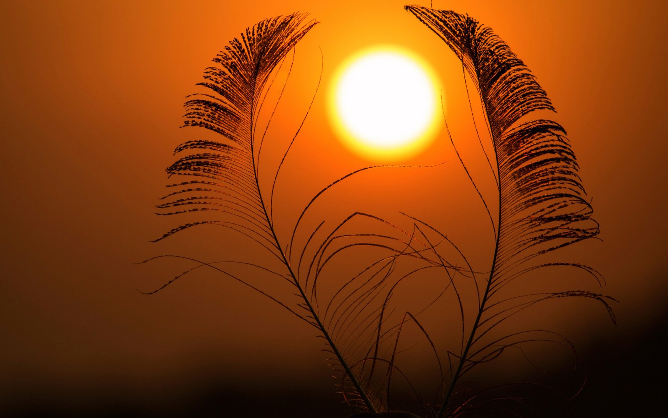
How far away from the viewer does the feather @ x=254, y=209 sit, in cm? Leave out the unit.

48.8

